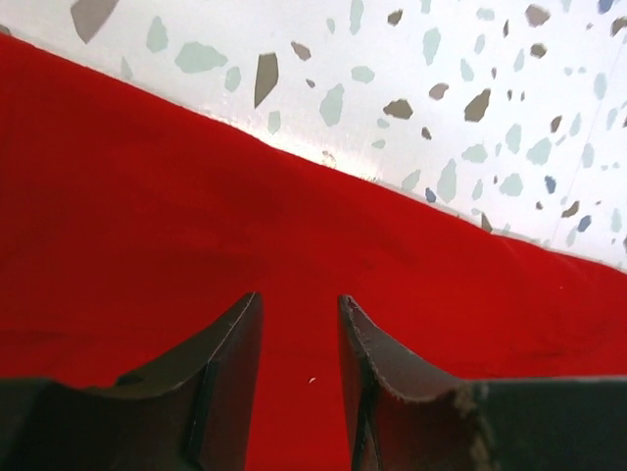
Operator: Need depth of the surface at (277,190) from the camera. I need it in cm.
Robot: Approximately 19.6 cm
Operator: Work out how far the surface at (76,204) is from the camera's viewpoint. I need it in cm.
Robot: Approximately 16.4 cm
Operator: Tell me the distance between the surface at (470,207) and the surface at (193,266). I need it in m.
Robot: Approximately 0.179 m
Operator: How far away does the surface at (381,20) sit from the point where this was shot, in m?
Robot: Approximately 0.201 m
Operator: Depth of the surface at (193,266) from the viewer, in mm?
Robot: Approximately 189 mm
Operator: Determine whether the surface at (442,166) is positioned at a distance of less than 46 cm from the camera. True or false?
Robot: True
